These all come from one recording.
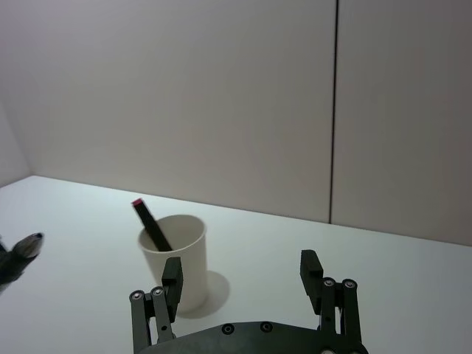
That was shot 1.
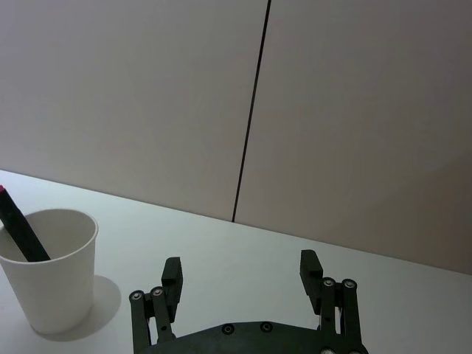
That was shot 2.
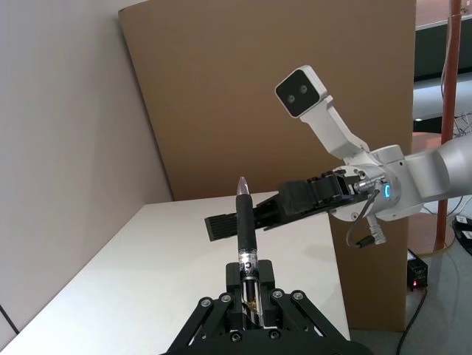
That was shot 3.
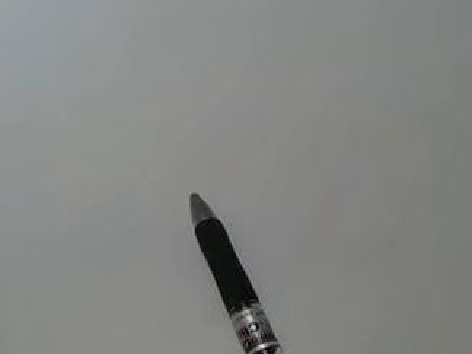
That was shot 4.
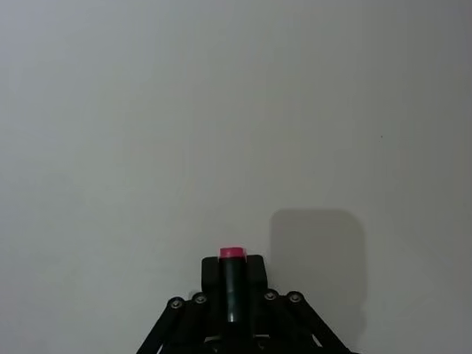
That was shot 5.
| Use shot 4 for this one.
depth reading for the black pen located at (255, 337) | 0.186 meters |
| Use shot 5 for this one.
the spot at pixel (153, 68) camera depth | 0.220 meters |
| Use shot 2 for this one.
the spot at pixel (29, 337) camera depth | 0.303 meters |
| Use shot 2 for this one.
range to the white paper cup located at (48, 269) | 0.253 meters |
